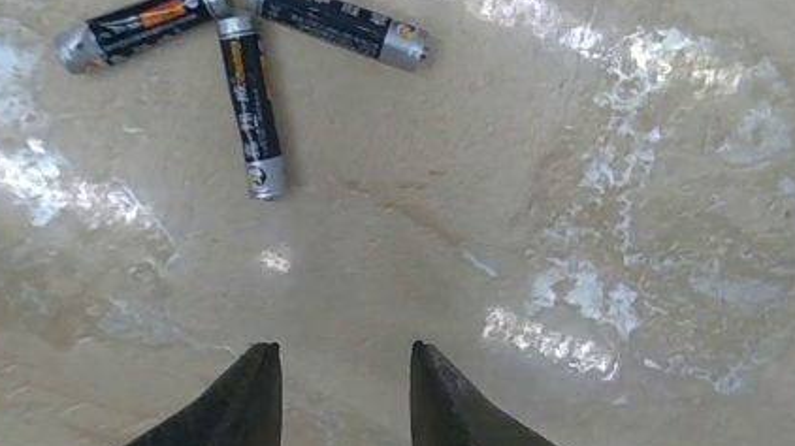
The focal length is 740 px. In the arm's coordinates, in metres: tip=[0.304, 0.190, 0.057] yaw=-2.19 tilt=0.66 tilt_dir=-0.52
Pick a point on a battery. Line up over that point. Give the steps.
Battery: pixel (119, 34)
Going straight down, the gripper lands at: (357, 304)
Gap right in the picture: about -0.054 m
Gap up in the picture: about 0.066 m
Picture right, in the arm's axes = (cos(yaw), sin(yaw)) = (cos(-2.19), sin(-2.19)) = (-0.580, -0.814)
Picture up, in the arm's axes = (-sin(yaw), cos(yaw)) = (0.814, -0.580)
Move = gap right * picture right + gap up * picture up = -0.054 * (-0.580, -0.814) + 0.066 * (0.814, -0.580) = (0.085, 0.006) m
Goal = tip + move = (0.304, 0.190) + (0.085, 0.006) = (0.389, 0.196) m
Distance to move = sqrt(0.085^2 + 0.006^2) = 0.085 m
Lined up before the move (within 0.02 m)? 0.085 >= 0.02, so no
